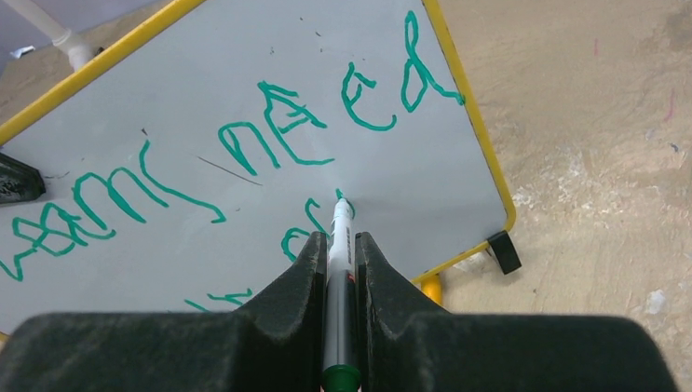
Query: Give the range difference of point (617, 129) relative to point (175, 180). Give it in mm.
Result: Point (617, 129) is farther by 91 mm.
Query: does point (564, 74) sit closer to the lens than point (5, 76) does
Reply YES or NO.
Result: YES
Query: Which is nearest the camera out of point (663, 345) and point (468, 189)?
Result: Point (663, 345) is closest.
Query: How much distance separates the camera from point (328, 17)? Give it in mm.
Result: Approximately 163 mm.
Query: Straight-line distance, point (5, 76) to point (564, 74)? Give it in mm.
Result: Around 893 mm.
